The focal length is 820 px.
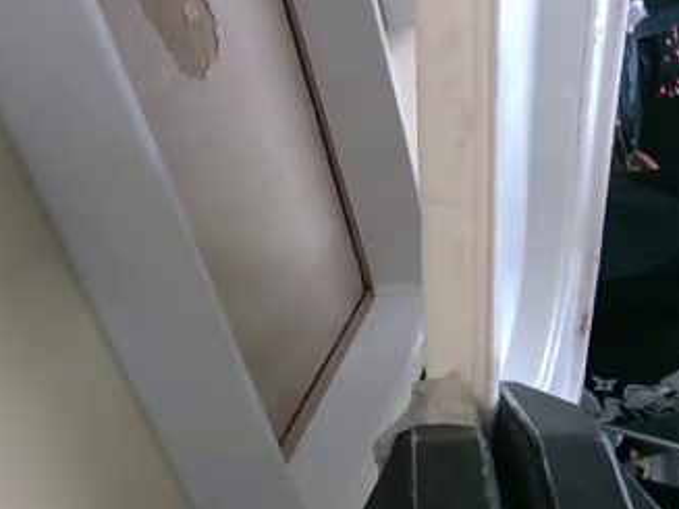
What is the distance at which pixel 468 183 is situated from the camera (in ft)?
0.24

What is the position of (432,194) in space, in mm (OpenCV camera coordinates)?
(9, -5, 76)

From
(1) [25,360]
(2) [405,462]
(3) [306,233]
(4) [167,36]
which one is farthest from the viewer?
(3) [306,233]

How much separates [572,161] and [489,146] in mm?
71

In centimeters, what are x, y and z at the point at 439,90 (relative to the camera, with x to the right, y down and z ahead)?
(0.9, -1.4, 7.3)

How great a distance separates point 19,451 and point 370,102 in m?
0.12

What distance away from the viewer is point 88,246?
0.13 meters

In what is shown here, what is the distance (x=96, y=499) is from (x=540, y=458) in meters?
0.08

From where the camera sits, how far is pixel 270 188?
0.19 meters

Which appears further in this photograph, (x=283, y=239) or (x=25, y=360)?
(x=283, y=239)

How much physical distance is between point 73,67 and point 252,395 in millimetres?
58

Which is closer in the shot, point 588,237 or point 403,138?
point 588,237

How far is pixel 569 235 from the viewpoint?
0.462ft

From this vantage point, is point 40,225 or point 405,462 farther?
point 40,225

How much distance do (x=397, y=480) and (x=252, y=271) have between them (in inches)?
4.41

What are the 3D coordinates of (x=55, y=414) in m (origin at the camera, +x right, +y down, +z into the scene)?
(-0.042, 0.024, 0.122)

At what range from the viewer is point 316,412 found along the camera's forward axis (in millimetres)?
186

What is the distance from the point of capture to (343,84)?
205mm

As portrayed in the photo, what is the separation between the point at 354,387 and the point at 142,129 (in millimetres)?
100

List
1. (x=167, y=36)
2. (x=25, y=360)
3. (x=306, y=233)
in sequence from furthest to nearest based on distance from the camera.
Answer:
(x=306, y=233), (x=167, y=36), (x=25, y=360)

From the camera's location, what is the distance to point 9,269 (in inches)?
4.59

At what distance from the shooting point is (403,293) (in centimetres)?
23.4

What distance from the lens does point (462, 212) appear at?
0.249 ft
